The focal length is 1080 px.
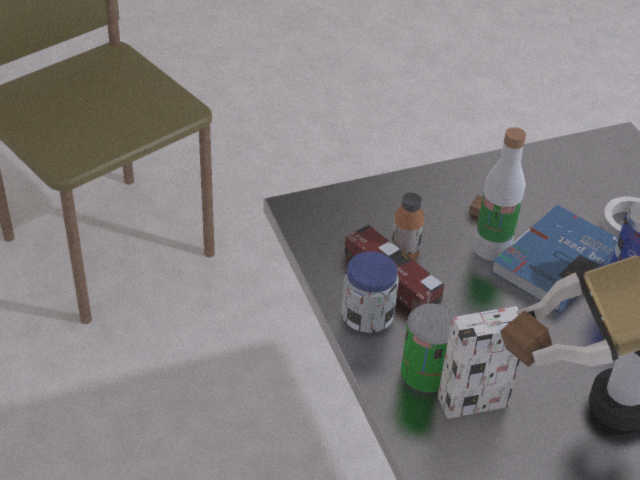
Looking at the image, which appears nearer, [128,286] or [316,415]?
[316,415]

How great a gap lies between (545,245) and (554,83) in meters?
1.928

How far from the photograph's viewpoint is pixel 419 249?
5.588 feet

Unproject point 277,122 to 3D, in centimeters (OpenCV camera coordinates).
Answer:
(-13.0, -36.0, 329.9)

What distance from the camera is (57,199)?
9.839 ft

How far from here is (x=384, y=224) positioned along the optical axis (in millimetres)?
1762

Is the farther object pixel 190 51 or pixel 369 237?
pixel 190 51

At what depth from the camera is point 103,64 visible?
268.3 centimetres

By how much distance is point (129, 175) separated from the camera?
9.960 feet

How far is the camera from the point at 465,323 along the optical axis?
1.385 meters

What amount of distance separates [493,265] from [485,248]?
3.0 centimetres

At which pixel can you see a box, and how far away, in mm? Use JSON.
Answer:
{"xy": [477, 364], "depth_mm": 1409}

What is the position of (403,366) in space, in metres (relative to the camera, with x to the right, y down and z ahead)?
(0.117, 0.177, 1.508)

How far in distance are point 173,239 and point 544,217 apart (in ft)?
4.518

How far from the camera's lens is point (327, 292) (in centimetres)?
164.4

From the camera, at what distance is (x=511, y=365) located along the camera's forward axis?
143.1cm

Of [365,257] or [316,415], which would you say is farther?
[316,415]

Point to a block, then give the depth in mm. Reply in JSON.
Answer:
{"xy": [525, 337], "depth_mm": 1107}

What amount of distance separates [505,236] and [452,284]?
0.112 meters
